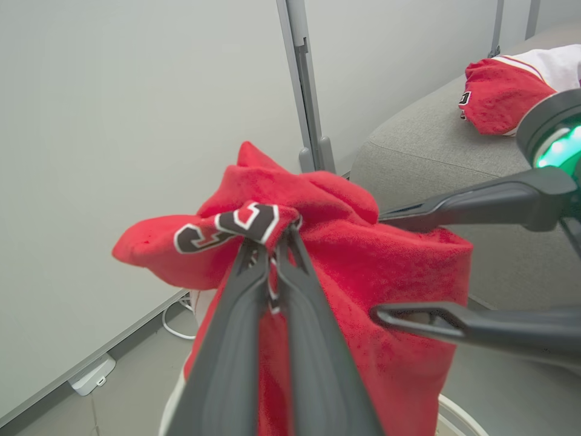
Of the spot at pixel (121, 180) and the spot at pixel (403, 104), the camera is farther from the spot at pixel (403, 104).
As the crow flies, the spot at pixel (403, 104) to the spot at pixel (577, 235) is 1039 mm.
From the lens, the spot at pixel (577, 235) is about 108 mm away.
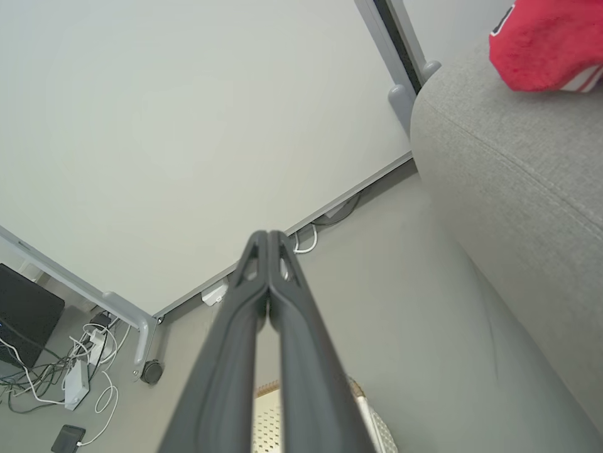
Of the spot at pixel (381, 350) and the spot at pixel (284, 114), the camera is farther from the spot at pixel (284, 114).
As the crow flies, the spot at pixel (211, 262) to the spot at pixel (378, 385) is 538 mm.
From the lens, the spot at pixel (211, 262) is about 862 mm away.
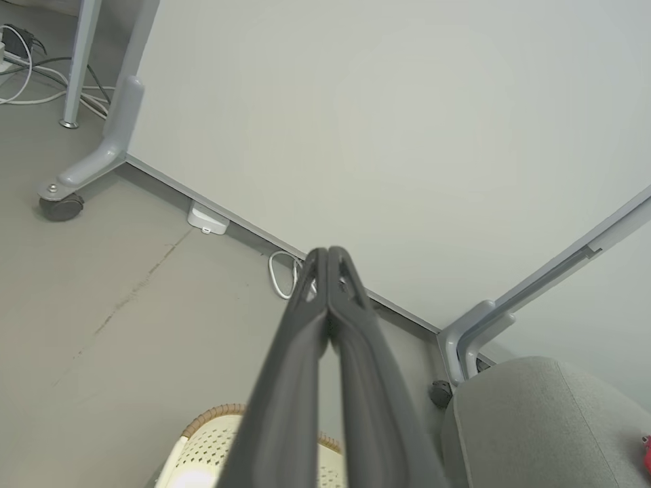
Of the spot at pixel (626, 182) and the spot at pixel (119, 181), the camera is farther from the spot at pixel (119, 181).
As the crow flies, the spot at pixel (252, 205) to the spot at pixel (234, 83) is 260 mm.
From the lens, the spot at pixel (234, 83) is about 612 mm away.
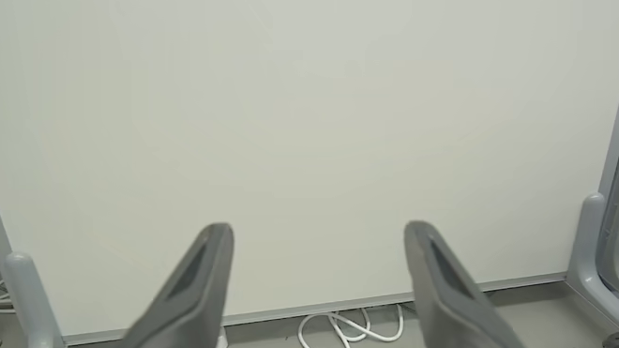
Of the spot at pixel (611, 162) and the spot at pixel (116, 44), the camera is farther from the spot at pixel (611, 162).
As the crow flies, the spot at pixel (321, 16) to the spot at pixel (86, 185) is 406 mm.
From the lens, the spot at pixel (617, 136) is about 738 mm away.
